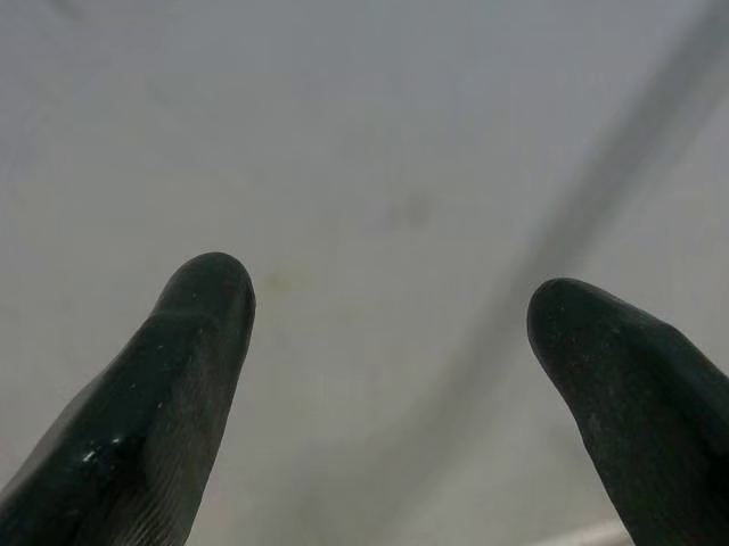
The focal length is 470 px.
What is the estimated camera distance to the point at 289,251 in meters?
0.281

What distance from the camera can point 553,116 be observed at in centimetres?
26.4

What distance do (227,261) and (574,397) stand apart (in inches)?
2.90

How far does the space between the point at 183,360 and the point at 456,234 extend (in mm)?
253

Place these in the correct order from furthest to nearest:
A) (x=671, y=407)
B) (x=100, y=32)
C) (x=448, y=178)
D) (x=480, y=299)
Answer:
1. (x=480, y=299)
2. (x=448, y=178)
3. (x=100, y=32)
4. (x=671, y=407)

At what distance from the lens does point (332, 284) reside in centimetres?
30.3

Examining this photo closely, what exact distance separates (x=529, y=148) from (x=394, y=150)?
0.083 m

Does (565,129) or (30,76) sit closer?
(30,76)

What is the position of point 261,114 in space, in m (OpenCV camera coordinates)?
(-0.053, -0.079, 0.229)

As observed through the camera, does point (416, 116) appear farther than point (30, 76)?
Yes

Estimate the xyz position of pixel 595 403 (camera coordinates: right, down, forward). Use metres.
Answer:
(0.039, 0.023, 0.080)

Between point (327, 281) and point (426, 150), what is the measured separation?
10.3 centimetres

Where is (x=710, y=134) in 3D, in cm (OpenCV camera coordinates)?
(21.8, -8.8, 29.2)

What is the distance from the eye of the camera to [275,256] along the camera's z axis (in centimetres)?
28.1

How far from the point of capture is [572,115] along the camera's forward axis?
266 mm

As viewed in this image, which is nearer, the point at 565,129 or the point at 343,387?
the point at 565,129

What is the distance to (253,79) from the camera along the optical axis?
218 mm

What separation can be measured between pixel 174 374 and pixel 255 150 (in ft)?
0.642

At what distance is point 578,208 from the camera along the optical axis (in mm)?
309

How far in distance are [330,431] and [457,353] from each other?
12.8cm

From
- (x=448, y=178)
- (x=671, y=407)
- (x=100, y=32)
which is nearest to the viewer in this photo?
(x=671, y=407)

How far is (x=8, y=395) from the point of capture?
30.1cm

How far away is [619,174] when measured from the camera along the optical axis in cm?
29.8
